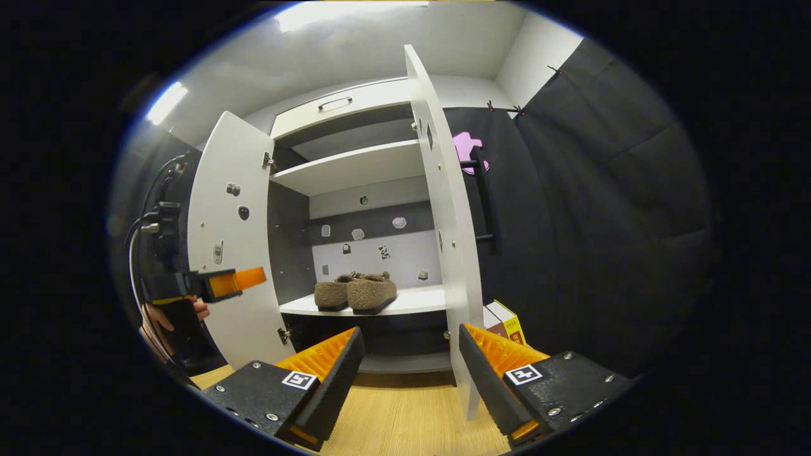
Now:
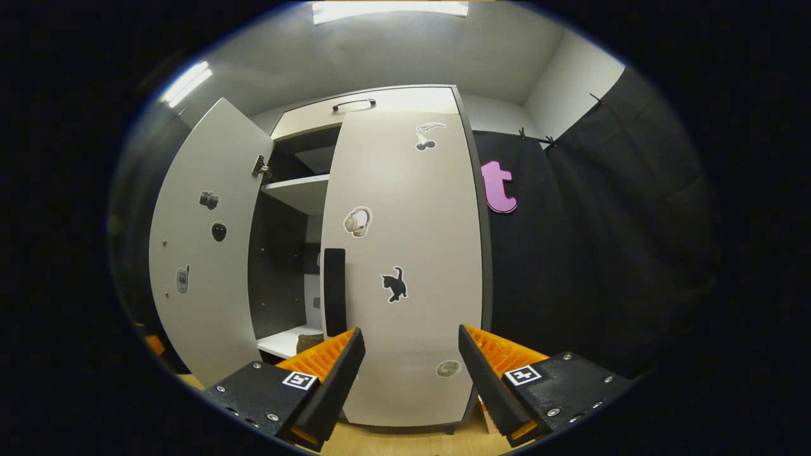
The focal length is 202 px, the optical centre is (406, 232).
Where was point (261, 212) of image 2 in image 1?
[272, 196]
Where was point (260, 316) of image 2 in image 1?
[280, 284]
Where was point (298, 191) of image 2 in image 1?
[298, 177]
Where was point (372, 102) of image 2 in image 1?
[350, 100]
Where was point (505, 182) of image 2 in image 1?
[477, 148]
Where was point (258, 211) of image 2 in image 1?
[270, 196]
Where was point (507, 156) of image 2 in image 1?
[477, 126]
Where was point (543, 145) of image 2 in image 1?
[512, 114]
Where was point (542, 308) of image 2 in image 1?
[526, 258]
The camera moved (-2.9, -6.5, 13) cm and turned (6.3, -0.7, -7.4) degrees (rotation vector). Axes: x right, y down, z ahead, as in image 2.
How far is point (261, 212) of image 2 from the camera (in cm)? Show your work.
Match in image 1: (272, 196)
Lens distortion: too large to triangulate
Estimated depth ≈ 41.9 cm
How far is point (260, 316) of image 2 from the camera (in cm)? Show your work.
Match in image 1: (280, 284)
Lens distortion: too large to triangulate
Estimated depth ≈ 37.8 cm
